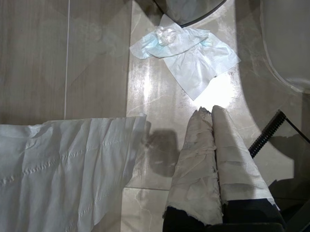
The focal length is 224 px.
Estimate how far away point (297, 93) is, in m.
0.58
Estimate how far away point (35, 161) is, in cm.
11.0
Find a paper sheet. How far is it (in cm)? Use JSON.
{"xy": [37, 171], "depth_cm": 11.2}
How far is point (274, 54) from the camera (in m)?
0.55
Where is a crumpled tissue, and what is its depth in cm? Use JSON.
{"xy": [185, 54], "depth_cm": 57.2}
